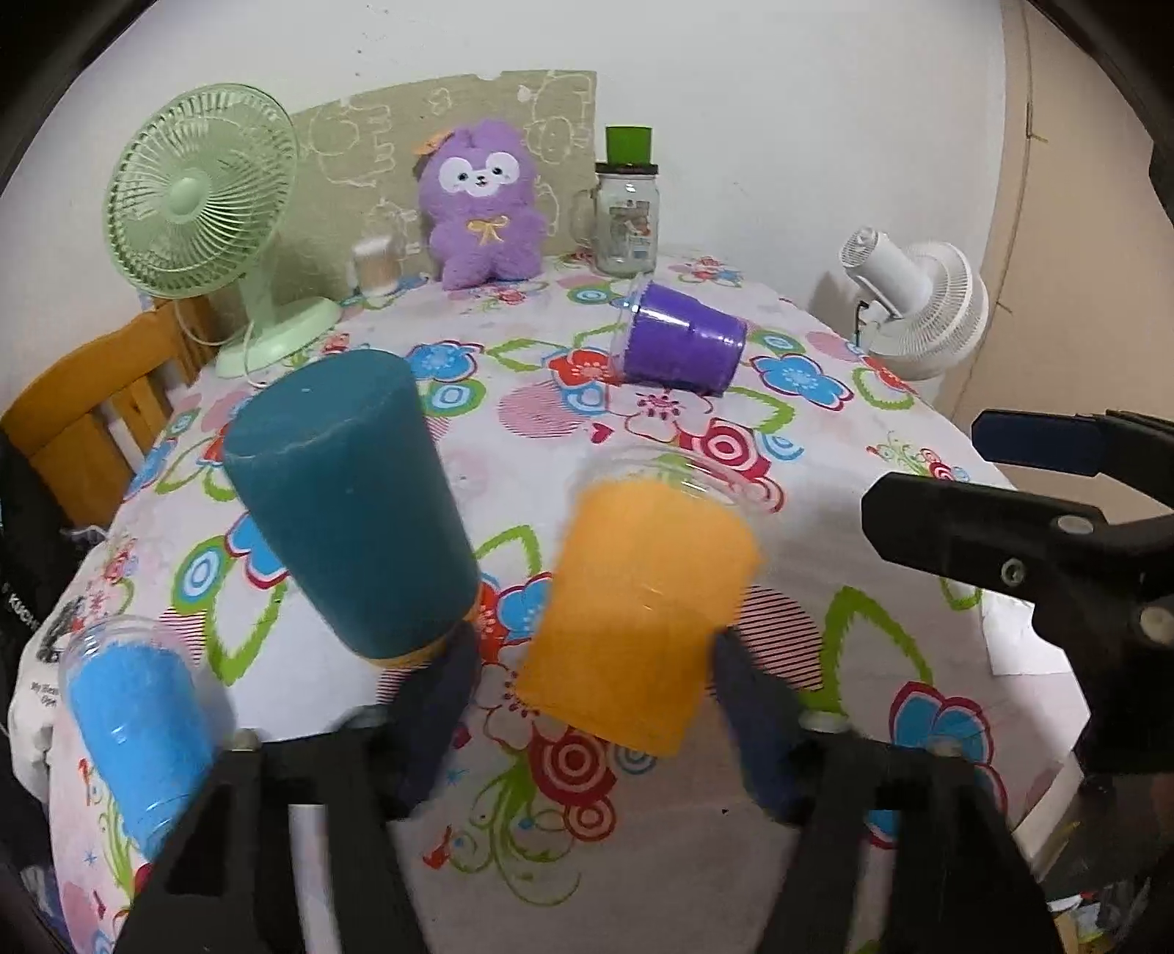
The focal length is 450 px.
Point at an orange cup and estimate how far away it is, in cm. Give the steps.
Location: (658, 561)
Opposite edges: (556, 566), (731, 624)
Apparent size = √((731 − 556)² + (624 − 566)²) = 184 px
Physical size ≈ 5.3 cm
Depth = focal length × physical size / apparent size = 450 × 5.3 / 184 = 13.0 cm
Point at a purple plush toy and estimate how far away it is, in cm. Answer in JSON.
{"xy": [478, 180], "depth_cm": 38.8}
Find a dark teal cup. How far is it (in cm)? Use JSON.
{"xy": [332, 461], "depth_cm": 9.5}
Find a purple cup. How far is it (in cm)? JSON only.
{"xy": [670, 339], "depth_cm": 25.8}
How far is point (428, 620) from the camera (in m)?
0.147
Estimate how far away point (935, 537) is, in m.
0.064
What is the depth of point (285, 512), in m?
0.096
